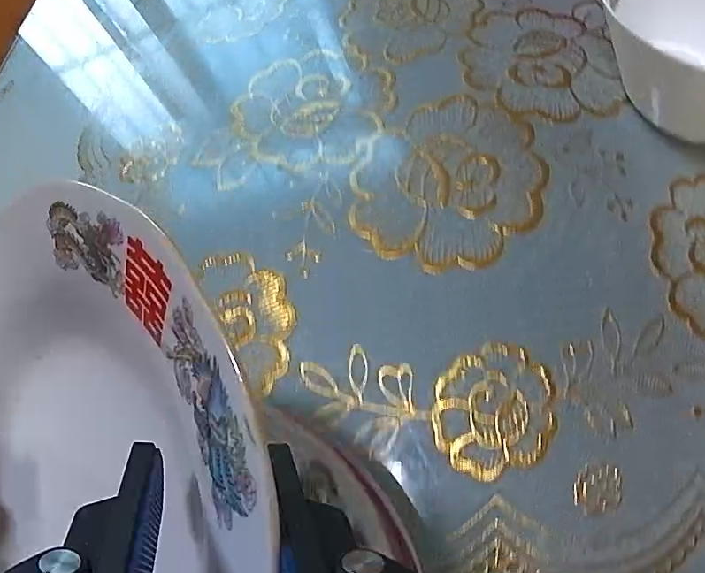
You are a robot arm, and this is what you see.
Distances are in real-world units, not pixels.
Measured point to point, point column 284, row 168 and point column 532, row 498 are 22.2 cm apart.
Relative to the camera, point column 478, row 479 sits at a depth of 20.6 cm.
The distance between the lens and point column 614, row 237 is 24.0 cm.
